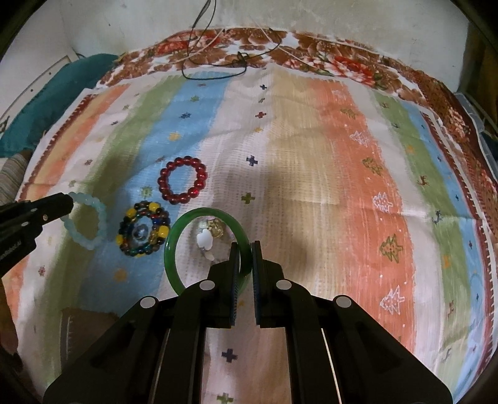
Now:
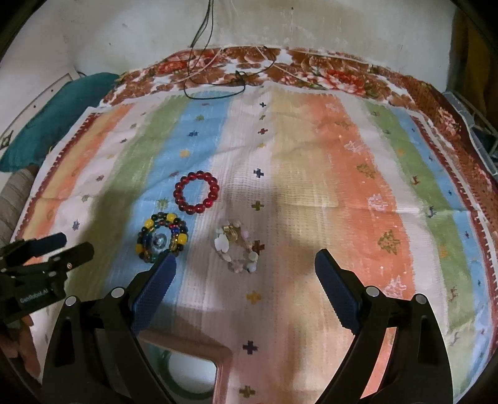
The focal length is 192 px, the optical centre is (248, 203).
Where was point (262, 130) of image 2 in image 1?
[260, 114]
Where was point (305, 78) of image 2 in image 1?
[311, 62]
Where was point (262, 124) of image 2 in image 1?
[261, 107]
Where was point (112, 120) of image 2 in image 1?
[106, 101]
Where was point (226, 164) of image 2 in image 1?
[217, 149]
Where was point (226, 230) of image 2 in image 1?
[210, 225]
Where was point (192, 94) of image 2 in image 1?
[189, 75]
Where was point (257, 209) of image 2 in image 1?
[247, 202]
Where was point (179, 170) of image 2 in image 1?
[166, 155]
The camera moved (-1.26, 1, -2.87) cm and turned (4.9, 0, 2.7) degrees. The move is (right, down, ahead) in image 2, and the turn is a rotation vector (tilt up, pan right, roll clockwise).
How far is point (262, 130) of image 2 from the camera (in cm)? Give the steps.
Same point in image 1: (260, 114)
Lens distortion: too large to triangulate
Depth ≈ 35.2 cm
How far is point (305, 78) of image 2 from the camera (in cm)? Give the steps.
Same point in image 1: (311, 62)
Lens distortion: too large to triangulate
Depth ≈ 51.8 cm
